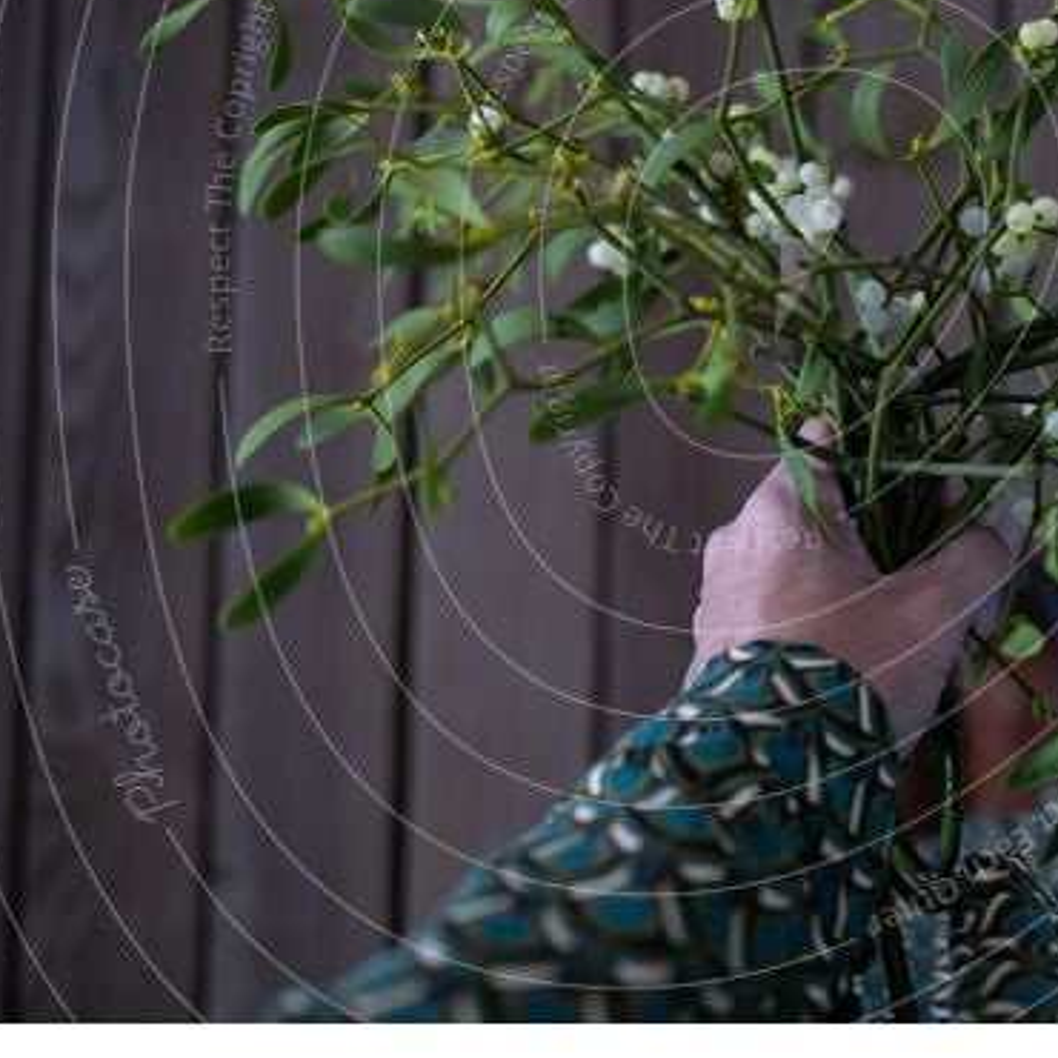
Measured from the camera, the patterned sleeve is 88.9 cm away.
